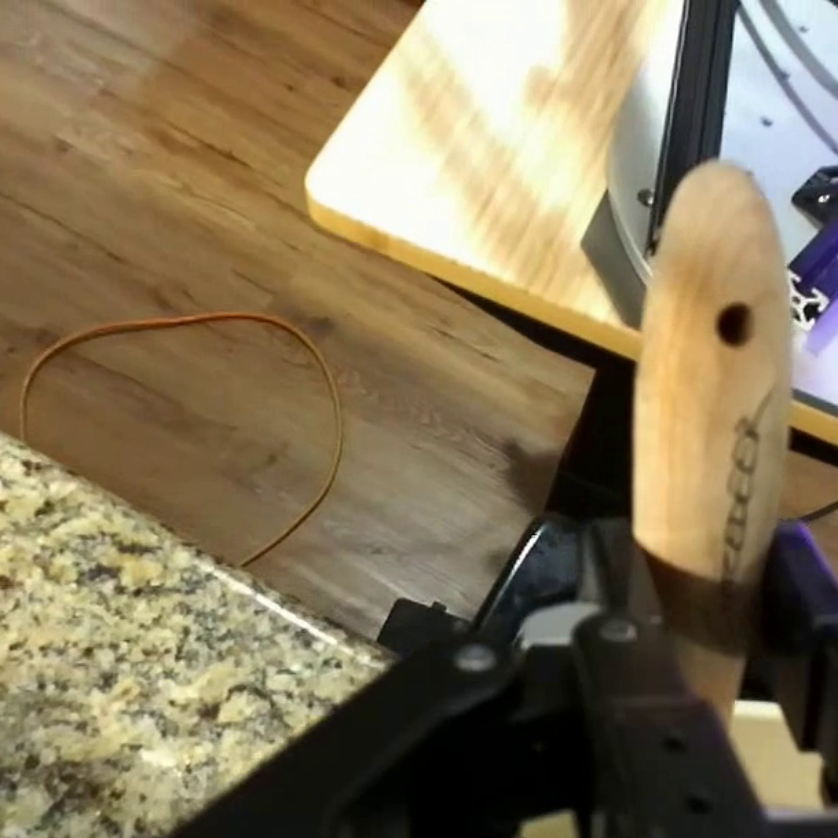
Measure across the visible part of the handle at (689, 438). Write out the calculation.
True size: about 2.2 cm
Edges: (634, 435), (785, 445)
Size in the image = sqrt((785 - 634)^2 + (445 - 435)^2) = 151 px
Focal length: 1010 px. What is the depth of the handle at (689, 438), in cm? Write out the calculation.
Depth = focal length * true size / size in the image = 1010 * 2.2 / 151 = 14.7 cm
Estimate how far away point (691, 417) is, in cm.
14.5
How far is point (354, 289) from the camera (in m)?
1.532
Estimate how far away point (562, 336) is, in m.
0.485
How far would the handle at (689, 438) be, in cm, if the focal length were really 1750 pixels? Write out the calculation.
Depth = focal length * true size / size in the image = 1750 * 2.2 / 151 = 25.5 cm
